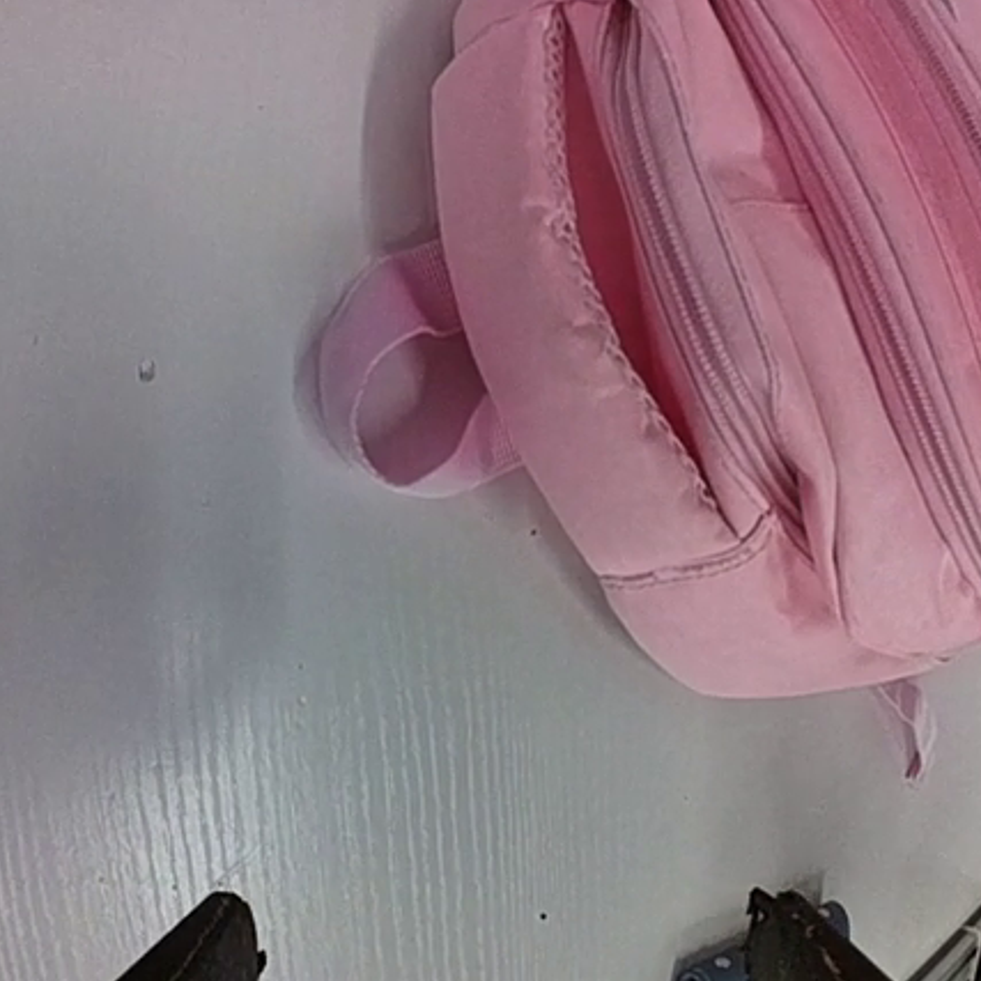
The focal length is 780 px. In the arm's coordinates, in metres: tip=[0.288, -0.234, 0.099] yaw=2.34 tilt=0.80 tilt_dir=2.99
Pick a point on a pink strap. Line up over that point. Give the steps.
Pink strap: at (403, 302)
Where the gripper would land: (252, 761)
Error right in the image: about 0.032 m
Error up in the image: about 0.107 m
Image right, in the arm's axes = (cos(yaw), sin(yaw)) = (cos(2.34), sin(2.34)) = (-0.696, 0.718)
Image up, in the arm's axes = (-sin(yaw), cos(yaw)) = (-0.718, -0.696)
Move = error right * image right + error up * image up = 0.032 * (-0.696, 0.718) + 0.107 * (-0.718, -0.696) = (-0.099, -0.051) m
New position = tip + move = (0.288, -0.234) + (-0.099, -0.051) = (0.189, -0.285) m
Length of the move = sqrt((-0.099)^2 + (-0.051)^2) = 0.111 m
Lined up before moving (within 0.02 m)? 0.111 >= 0.02, so no
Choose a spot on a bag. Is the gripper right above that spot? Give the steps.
Bag: at (796, 272)
Where the gripper would land: (252, 761)
Error right in the image: about 0.085 m
Error up in the image: about 0.107 m
Image right, in the arm's axes = (cos(yaw), sin(yaw)) = (cos(2.34), sin(2.34)) = (-0.696, 0.718)
Image up, in the arm's axes = (-sin(yaw), cos(yaw)) = (-0.718, -0.696)
Move = error right * image right + error up * image up = 0.085 * (-0.696, 0.718) + 0.107 * (-0.718, -0.696) = (-0.136, -0.013) m
New position = tip + move = (0.288, -0.234) + (-0.136, -0.013) = (0.152, -0.247) m
Length of the move = sqrt((-0.136)^2 + (-0.013)^2) = 0.137 m
Lined up (within 0.02 m)? 0.137 >= 0.02, so no
